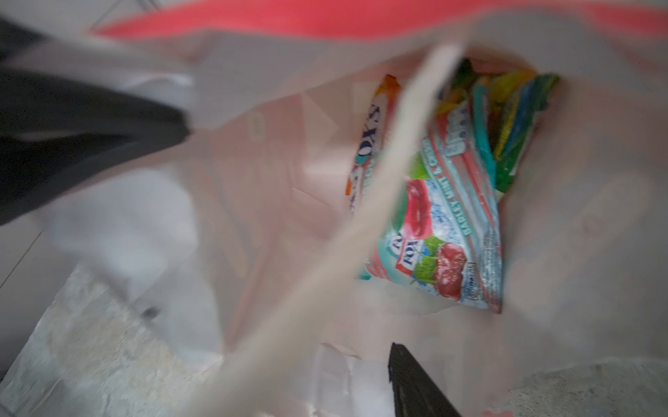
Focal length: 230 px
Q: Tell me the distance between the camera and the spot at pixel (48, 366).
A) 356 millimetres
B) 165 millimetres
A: A) 356 millimetres
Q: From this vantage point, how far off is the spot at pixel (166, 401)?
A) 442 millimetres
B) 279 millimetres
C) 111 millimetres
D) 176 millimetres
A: B) 279 millimetres
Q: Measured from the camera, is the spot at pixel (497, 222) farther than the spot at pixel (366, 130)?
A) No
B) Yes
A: A) No
